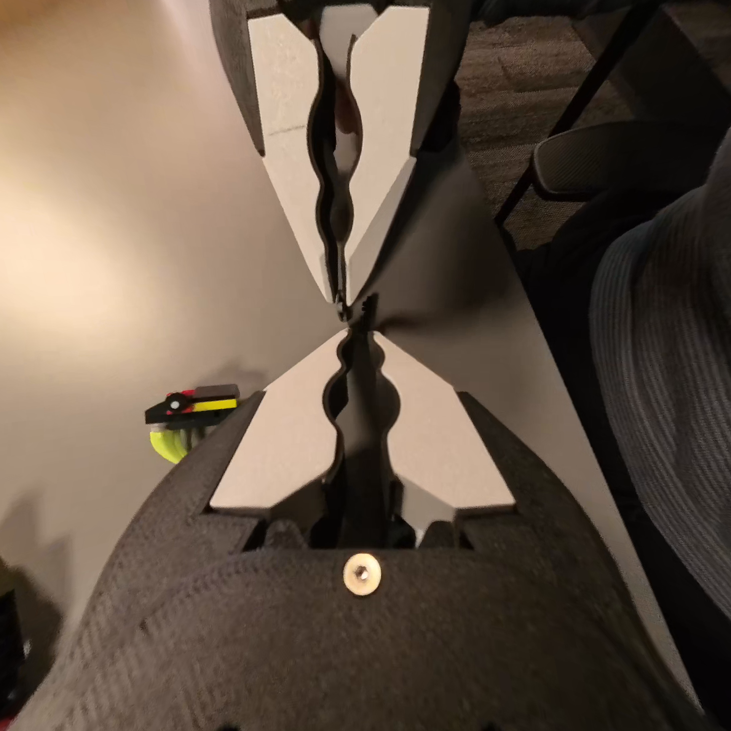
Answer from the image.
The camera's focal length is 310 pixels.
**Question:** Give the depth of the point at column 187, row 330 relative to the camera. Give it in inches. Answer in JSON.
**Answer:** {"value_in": 5.9}

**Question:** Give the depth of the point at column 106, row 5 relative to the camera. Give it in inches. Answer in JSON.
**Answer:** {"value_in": 8.1}

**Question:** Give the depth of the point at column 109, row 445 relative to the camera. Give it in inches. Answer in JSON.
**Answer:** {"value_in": 5.2}

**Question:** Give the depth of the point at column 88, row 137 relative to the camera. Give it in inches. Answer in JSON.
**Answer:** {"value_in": 6.9}

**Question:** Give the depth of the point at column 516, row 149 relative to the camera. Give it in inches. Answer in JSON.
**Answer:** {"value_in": 43.9}

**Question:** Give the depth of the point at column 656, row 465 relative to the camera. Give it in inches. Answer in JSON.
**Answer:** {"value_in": 6.8}

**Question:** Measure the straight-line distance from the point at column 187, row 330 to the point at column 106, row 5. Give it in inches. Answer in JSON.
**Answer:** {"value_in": 9.8}

